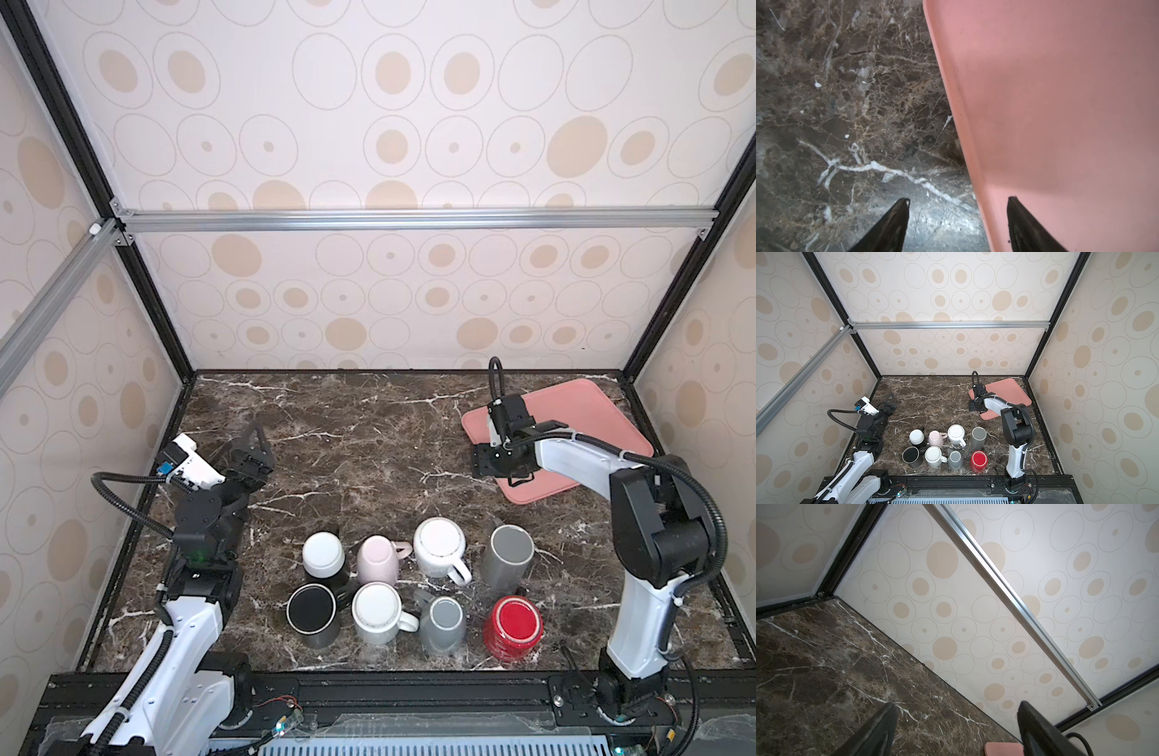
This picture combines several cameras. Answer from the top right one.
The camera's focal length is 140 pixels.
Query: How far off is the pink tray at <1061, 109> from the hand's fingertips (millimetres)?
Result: 107
